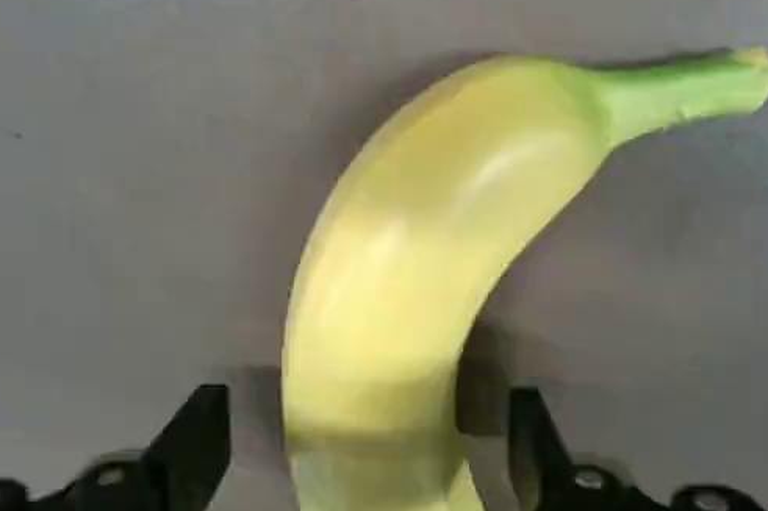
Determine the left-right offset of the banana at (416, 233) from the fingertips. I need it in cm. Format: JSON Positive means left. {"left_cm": -1.1}
